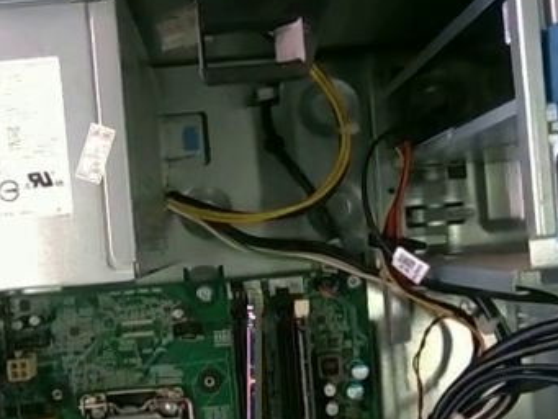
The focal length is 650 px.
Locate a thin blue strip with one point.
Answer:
(251, 383)

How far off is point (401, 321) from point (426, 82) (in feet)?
0.378

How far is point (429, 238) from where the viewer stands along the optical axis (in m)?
0.328

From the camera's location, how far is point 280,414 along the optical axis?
0.998 ft

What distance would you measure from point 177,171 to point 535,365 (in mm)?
182

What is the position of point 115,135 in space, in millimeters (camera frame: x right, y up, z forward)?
(-44, 20, 173)

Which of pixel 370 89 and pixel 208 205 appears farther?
pixel 370 89

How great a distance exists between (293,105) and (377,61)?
4.5 cm

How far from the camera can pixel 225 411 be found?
309 millimetres

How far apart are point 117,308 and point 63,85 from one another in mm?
159

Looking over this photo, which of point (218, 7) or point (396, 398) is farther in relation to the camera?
point (396, 398)

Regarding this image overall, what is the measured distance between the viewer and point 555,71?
0.591 ft

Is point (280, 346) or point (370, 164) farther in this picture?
point (370, 164)

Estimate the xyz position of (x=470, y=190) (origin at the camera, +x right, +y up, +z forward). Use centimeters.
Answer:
(9.4, 0.9, 33.3)

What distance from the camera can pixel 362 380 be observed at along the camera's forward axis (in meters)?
0.314

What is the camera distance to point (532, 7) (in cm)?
17.8

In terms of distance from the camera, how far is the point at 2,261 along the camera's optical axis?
168 mm

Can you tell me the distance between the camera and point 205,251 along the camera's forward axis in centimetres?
32.2
